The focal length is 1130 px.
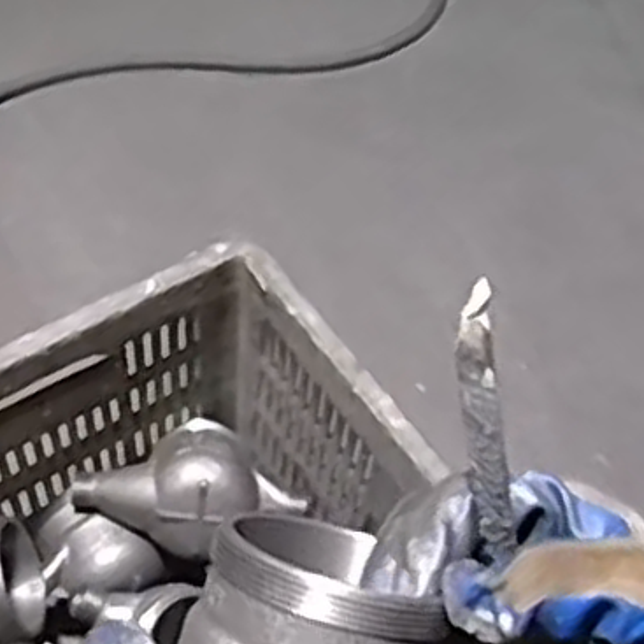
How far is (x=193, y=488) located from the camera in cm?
76.3

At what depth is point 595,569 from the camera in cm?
31.7

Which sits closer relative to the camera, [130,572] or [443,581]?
[443,581]

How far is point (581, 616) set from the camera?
314 millimetres

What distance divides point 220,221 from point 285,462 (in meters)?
0.325

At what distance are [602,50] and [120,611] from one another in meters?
0.825

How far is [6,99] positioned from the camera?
1.158m

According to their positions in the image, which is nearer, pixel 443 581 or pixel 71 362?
pixel 443 581

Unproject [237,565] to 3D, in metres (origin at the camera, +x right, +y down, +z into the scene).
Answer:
(-0.025, 0.071, 0.332)

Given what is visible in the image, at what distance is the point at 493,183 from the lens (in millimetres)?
1081

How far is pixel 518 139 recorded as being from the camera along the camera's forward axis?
1118 mm

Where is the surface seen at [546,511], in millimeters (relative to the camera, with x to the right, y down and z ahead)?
(68, 58, 352)

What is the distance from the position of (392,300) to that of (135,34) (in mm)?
451

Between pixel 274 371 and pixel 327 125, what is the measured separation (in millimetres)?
462

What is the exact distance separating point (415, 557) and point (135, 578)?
1.571 ft

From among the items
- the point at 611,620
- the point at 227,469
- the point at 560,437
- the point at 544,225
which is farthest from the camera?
the point at 544,225

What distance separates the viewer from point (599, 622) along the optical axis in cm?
31.4

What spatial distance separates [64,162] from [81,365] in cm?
49.6

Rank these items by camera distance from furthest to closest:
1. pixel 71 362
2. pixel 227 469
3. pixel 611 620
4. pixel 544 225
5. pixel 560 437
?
pixel 544 225 > pixel 560 437 > pixel 227 469 > pixel 71 362 > pixel 611 620

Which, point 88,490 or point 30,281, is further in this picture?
point 30,281

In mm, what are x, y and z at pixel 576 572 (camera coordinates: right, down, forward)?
(69, 69, 318)

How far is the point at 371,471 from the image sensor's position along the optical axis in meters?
0.696

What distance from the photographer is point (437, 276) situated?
3.345 feet
